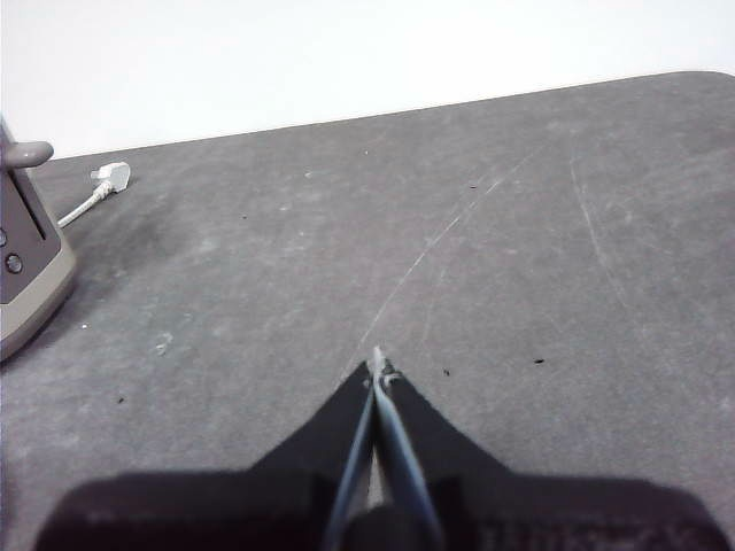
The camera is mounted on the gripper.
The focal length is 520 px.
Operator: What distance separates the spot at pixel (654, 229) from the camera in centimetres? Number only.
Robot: 40
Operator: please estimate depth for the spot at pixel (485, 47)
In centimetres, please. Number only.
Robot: 72
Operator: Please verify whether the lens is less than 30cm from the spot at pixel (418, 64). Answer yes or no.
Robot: No.
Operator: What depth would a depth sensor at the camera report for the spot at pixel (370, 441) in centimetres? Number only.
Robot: 11
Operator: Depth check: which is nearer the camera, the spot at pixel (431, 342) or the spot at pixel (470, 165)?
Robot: spot at pixel (431, 342)
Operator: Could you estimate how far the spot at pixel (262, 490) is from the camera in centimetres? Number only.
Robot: 6
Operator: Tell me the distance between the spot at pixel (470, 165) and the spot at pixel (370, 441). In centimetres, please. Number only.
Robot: 48
